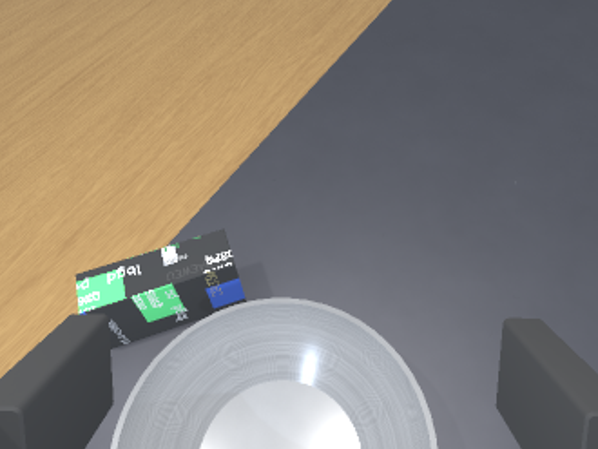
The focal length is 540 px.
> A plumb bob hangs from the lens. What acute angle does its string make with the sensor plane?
56°.
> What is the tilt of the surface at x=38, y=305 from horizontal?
0°.
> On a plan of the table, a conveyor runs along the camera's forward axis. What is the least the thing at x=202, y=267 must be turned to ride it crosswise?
19°.
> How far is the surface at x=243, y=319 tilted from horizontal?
61°.
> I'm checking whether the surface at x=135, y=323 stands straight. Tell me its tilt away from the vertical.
0°.
